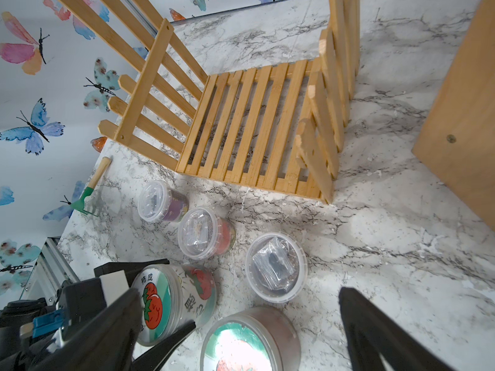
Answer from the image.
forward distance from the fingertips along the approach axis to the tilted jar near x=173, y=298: 0.09 metres
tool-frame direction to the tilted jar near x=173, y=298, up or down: down
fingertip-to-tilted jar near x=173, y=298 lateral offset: left: 0.07 metres
